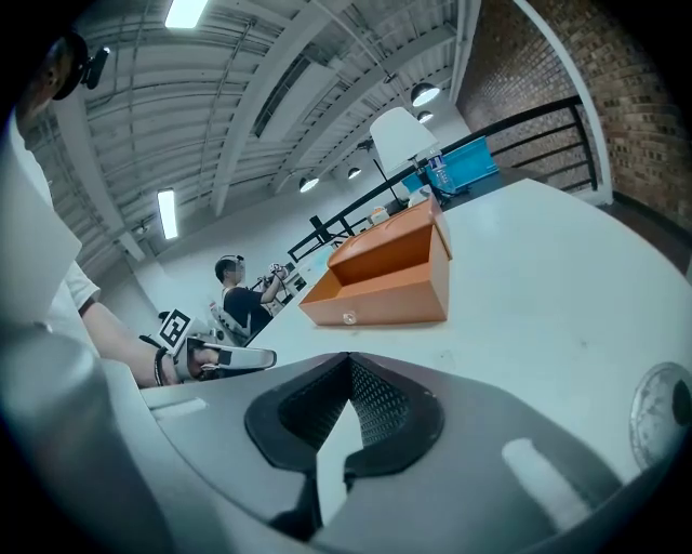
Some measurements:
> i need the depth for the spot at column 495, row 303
roughly 131 millimetres
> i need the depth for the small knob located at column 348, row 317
roughly 226 millimetres
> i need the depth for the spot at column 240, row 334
roughly 1143 millimetres
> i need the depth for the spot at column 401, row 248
roughly 266 millimetres
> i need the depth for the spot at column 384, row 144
roughly 475 millimetres
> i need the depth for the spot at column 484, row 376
roughly 90 millimetres
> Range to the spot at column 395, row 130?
roughly 414 millimetres
